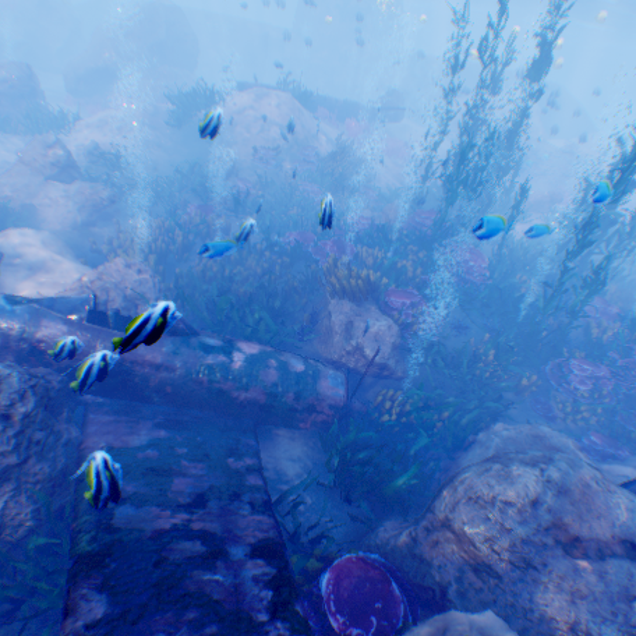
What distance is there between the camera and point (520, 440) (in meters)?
8.61

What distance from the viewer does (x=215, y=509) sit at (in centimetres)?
539

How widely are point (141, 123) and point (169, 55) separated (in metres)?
14.3

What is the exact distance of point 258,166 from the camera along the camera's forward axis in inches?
800

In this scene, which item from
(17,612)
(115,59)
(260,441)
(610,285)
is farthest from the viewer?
(115,59)

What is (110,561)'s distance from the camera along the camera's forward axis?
4230mm

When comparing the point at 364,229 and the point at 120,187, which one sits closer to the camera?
the point at 364,229

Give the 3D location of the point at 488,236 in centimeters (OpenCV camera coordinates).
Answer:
(225, -104, 589)

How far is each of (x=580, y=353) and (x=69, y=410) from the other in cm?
1210

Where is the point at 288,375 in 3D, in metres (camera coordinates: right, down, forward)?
(-0.55, 1.12, 8.34)

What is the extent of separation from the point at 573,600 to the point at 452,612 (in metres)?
2.06

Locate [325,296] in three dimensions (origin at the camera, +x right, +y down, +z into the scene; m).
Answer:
(0.22, -0.49, 11.38)

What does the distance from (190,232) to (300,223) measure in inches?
180

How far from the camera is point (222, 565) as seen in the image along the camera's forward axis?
4337 millimetres

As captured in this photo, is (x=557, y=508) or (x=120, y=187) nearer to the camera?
(x=557, y=508)

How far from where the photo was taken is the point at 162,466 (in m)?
6.30

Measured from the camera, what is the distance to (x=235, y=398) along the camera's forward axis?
8.08 m

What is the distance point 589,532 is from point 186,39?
123 feet

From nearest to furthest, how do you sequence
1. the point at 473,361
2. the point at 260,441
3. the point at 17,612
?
the point at 17,612 → the point at 260,441 → the point at 473,361

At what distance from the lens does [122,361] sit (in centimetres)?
759

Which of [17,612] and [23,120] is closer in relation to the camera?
[17,612]

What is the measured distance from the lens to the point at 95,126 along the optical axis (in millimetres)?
20146

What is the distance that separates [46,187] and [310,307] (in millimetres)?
8861
